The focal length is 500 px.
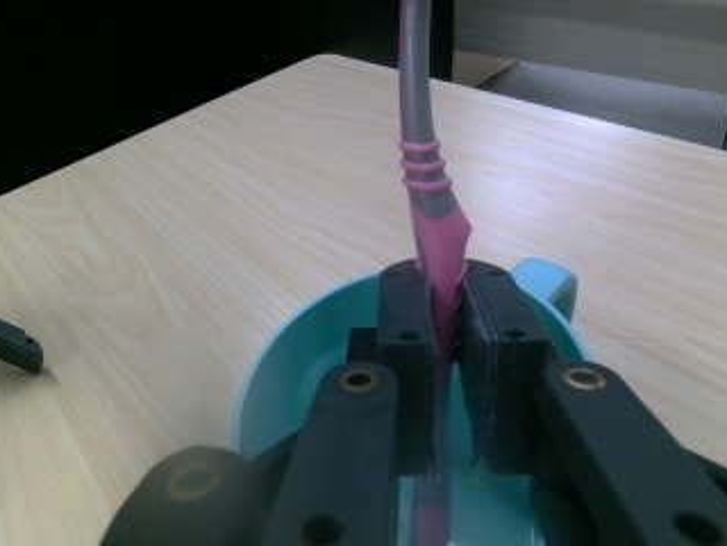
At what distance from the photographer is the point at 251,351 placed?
0.27 meters

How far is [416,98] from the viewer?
9.2cm

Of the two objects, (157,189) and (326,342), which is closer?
(326,342)

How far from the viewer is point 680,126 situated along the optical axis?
5.134 feet

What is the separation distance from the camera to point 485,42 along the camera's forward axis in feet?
5.30

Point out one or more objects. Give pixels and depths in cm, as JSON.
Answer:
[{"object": "pink-and-grey toothbrush", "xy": [430, 194], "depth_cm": 9.3}]

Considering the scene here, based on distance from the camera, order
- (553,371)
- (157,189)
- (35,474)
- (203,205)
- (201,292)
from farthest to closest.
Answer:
(157,189)
(203,205)
(201,292)
(35,474)
(553,371)

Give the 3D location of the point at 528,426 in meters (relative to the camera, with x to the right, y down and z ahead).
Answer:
(0.026, 0.024, 0.076)

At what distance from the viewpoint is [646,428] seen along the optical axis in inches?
2.21

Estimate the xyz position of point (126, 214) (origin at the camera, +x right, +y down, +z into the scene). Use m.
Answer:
(-0.190, -0.047, 0.410)

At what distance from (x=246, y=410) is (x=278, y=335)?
0.074 feet

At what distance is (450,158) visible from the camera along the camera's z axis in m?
0.39

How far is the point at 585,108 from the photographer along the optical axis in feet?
5.86

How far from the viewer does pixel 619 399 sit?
62 millimetres

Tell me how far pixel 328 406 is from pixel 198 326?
0.819ft

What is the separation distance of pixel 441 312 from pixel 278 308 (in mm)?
208

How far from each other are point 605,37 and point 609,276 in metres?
1.37

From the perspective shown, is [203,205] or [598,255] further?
[203,205]
